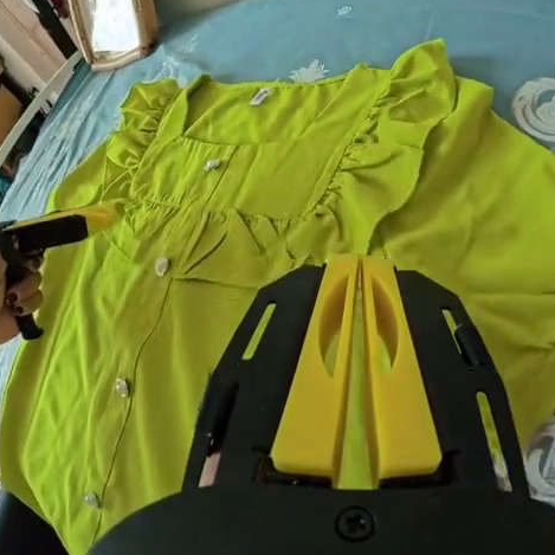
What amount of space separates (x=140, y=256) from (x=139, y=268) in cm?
1.7

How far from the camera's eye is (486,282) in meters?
0.221

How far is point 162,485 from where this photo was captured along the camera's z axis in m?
0.287

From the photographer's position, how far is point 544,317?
0.607ft

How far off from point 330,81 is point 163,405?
1.435 ft

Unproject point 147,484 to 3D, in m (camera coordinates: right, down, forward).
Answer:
(-0.144, 0.209, 0.297)

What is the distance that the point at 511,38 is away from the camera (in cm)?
29.3

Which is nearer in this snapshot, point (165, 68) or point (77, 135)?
point (165, 68)

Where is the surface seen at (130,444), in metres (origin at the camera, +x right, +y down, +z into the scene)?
(-0.167, 0.178, 0.324)

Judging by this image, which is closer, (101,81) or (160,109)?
(160,109)

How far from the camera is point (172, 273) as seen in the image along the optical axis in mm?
382

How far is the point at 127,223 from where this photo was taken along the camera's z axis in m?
0.469

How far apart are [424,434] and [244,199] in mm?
344

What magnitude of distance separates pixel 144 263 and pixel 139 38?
75.7cm

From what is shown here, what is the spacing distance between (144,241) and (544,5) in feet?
2.306

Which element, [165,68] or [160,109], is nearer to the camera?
[160,109]

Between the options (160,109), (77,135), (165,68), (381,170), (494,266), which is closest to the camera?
(494,266)

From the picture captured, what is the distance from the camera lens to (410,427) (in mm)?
62

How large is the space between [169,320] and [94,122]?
2.279 feet

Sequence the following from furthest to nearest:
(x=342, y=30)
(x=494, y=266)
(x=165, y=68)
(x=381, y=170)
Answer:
(x=165, y=68) > (x=342, y=30) > (x=381, y=170) > (x=494, y=266)

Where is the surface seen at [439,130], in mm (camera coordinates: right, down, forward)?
(149, -141, 267)

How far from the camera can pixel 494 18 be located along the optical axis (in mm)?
317

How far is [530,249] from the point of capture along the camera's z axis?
21.1 cm
